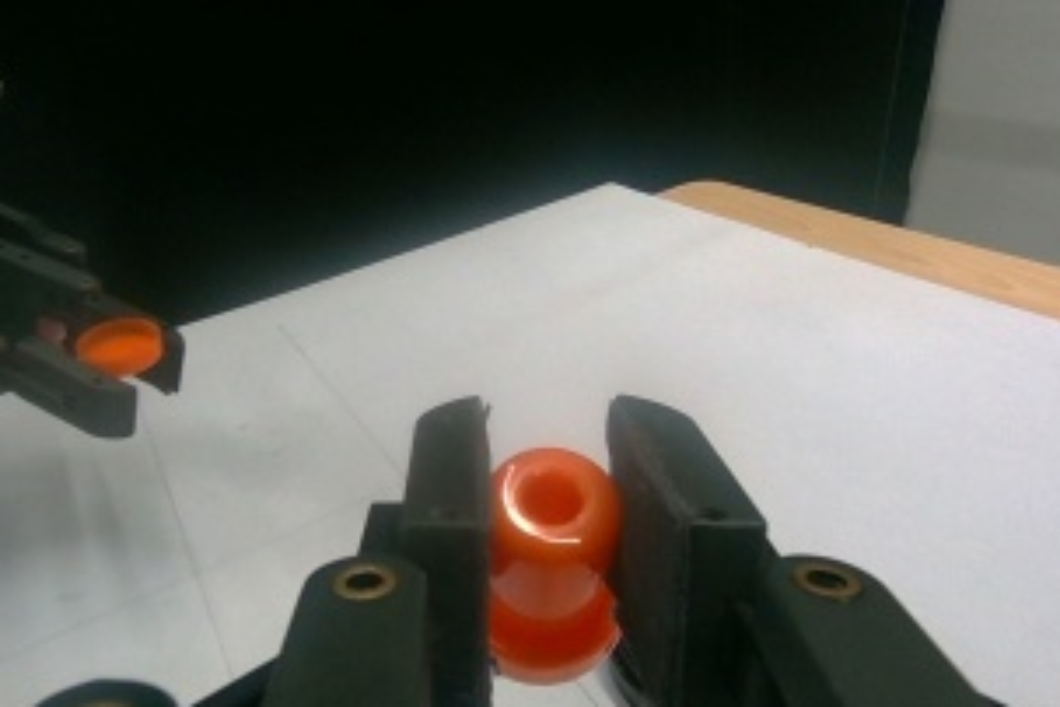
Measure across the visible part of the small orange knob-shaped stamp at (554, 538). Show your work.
Actual size: about 3.0 cm
Edges: (554, 449), (554, 680)
Apparent size = 680 - 449 = 231 px
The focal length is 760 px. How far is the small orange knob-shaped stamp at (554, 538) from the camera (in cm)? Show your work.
Depth = focal length * actual size / apparent size = 760 * 3.0 / 231 = 9.9 cm
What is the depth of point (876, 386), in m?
0.328
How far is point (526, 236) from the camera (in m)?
0.532
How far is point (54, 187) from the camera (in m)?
0.594
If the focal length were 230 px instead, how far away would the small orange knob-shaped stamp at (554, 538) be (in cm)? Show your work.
Depth = focal length * actual size / apparent size = 230 * 3.0 / 231 = 3.0 cm
